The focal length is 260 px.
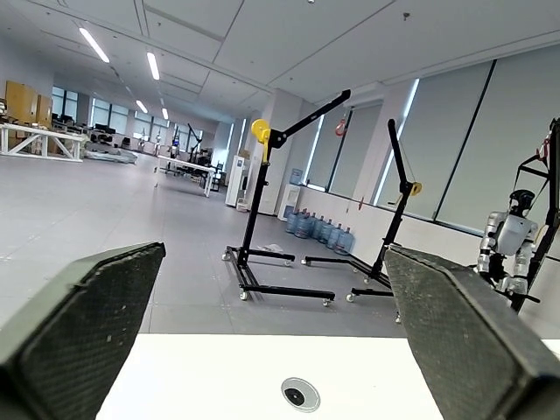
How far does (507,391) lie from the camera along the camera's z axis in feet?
0.21

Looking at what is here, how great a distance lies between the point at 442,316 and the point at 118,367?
9.3 cm

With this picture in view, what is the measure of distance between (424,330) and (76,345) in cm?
9.0

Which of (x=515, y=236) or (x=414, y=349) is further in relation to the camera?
(x=515, y=236)

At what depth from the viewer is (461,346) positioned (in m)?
0.06

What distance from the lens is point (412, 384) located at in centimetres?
47.4

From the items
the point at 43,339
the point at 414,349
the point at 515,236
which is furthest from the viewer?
the point at 515,236

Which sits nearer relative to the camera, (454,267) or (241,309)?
(454,267)

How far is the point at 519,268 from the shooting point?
5.855 feet

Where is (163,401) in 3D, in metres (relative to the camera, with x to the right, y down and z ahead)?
(-0.141, 0.208, 0.322)

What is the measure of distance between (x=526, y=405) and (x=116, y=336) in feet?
0.36

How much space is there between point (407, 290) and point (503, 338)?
0.03 m

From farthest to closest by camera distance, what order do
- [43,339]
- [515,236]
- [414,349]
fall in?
[515,236] → [414,349] → [43,339]

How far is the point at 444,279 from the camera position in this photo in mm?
67

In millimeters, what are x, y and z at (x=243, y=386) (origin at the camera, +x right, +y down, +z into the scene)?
(-51, 222, 376)

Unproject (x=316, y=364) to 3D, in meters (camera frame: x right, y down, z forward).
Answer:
(0.063, 0.234, 0.461)

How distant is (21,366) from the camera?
5.0 centimetres

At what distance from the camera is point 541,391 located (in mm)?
61

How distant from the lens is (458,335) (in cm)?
6.3

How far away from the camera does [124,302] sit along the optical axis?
8.0 centimetres

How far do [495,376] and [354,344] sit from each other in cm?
53.3

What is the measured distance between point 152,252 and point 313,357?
17.78 inches

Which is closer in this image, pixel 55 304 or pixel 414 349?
pixel 55 304
